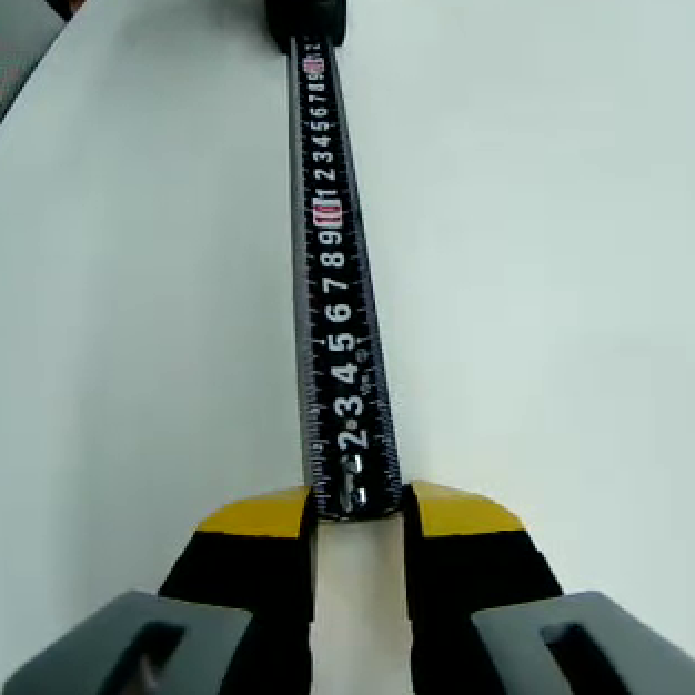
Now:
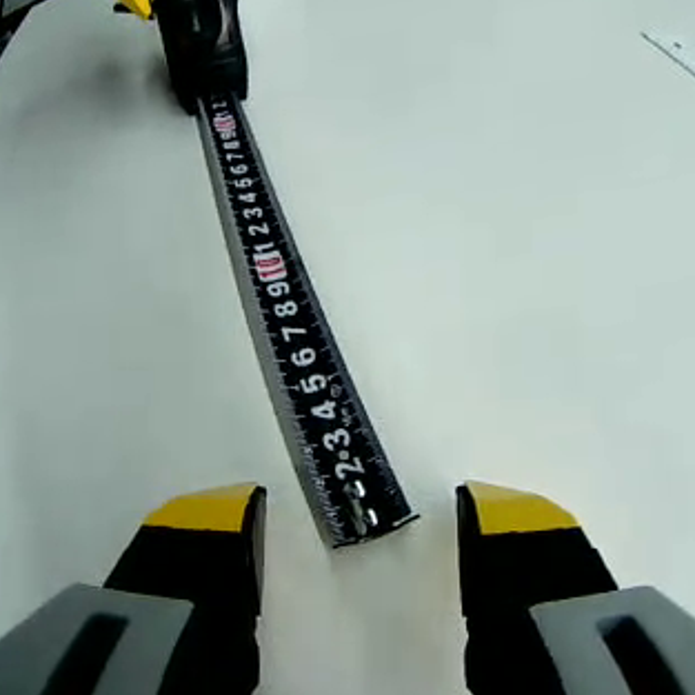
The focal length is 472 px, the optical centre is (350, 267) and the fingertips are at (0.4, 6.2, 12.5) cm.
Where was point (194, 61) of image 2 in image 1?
out of view
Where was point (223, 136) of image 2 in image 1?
[309, 77]
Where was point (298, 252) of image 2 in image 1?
[360, 205]
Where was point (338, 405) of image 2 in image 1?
[360, 371]
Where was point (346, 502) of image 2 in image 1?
[340, 475]
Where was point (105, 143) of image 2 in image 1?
[198, 68]
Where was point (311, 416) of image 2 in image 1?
[330, 376]
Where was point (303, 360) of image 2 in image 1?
[336, 316]
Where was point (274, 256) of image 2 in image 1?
[334, 204]
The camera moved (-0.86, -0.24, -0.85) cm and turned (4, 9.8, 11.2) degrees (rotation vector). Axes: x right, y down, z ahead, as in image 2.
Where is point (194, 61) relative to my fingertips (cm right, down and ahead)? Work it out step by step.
In image 1: out of view, so can't triangulate
Depth ≈ 22.7 cm
Right of the camera ≈ -8.4 cm
Down from the camera ≈ -11.1 cm
From the fingertips = (right, down, depth) - fingertips = (-8.4, -11.1, 22.7) - (0.4, 6.2, 12.5) = (-8.8, -17.3, 10.2) cm
Between the fingers? no
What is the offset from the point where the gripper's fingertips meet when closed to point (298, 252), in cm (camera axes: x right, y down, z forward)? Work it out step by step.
In image 1: (360, 205)
Lens distortion: small
Without the rotation = (360, 205) rotated by (-4, -9.8, -11.2) degrees = (270, 245)
Disparity in x = 270 - 298 = -28 px
Pixels from centre = 270 - 350 = -80 px
Depth = (focal length * move right - pixels from centre * move ahead) / disparity = (472 * (-0.86) - (-80) * (-0.85)) / (-28) = (-405.92 - 68) / (-28) = -473.92 / (-28) = 16.9 cm
Right of the camera = (x - centre x) * depth / focal length = (298 - 350) * 16.9 / 472 = -1.9 cm
Down from the camera = (y - centre y) * depth / focal length = (252 - 267) * 16.9 / 472 = -0.5 cm
From the fingertips = (right, down, depth) - fingertips = (-1.9, -0.5, 16.9) - (0.4, 6.2, 12.5) = (-2.3, -6.7, 4.4) cm
Between the fingers? no
